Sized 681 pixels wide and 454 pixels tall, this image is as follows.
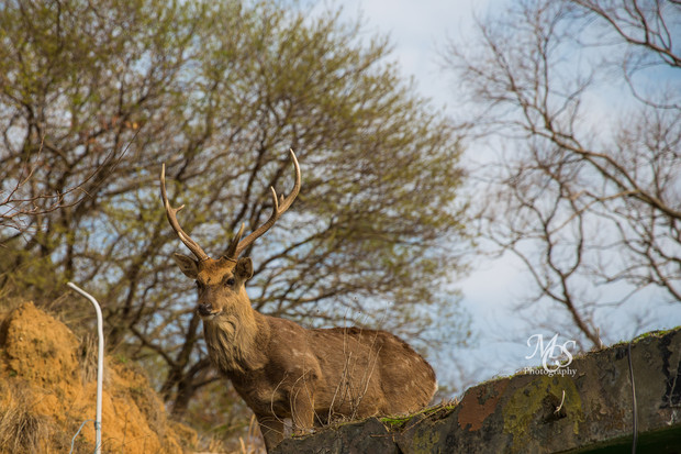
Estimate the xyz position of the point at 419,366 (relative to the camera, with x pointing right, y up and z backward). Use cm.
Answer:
(96, -170, -1834)

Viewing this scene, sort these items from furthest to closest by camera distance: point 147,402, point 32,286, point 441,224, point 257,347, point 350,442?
1. point 441,224
2. point 32,286
3. point 147,402
4. point 257,347
5. point 350,442

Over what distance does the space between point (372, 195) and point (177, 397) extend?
21.4ft

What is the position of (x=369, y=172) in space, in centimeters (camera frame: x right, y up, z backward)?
(68, 128, -3509)

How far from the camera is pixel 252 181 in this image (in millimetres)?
34594

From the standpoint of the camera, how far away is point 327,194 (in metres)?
34.5

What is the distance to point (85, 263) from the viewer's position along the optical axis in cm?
3142

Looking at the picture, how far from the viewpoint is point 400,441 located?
390 inches

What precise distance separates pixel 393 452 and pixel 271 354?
6.30 meters

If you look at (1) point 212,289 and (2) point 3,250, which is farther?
(2) point 3,250

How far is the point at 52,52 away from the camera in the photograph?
31.2m

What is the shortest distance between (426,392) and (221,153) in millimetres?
16736

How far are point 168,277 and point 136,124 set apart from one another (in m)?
3.35

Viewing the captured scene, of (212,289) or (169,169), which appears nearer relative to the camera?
(212,289)

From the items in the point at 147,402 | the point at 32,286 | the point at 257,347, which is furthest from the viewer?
the point at 32,286

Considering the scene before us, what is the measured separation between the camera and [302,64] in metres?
34.8

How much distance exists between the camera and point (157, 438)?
74.4 ft

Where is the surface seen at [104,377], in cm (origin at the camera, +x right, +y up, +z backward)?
(-358, -229, -2291)

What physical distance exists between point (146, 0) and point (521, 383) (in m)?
25.6

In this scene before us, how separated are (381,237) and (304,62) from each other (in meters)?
4.46

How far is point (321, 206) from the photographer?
34.3 m

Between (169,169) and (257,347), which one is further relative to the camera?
(169,169)

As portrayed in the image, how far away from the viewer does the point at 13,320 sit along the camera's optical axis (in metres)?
20.9
